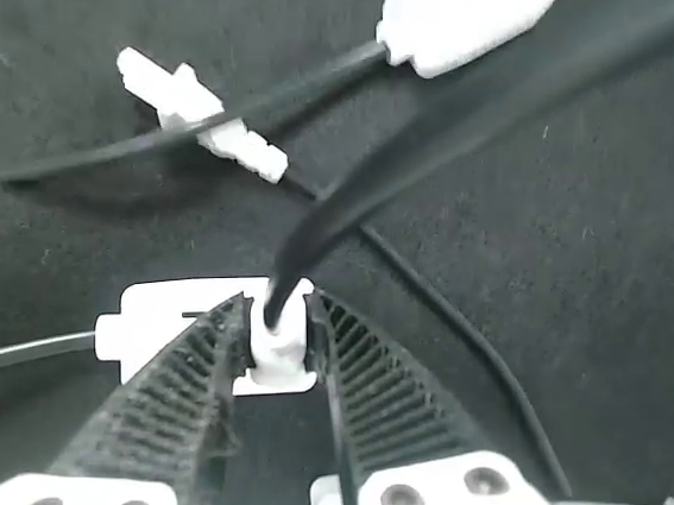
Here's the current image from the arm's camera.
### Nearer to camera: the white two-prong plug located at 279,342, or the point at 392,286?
white two-prong plug located at 279,342

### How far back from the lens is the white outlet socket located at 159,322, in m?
0.132

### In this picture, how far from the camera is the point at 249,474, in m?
0.150

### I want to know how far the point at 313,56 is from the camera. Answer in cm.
17.0

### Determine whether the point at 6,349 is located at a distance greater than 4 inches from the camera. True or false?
True

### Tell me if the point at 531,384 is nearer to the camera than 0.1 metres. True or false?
False

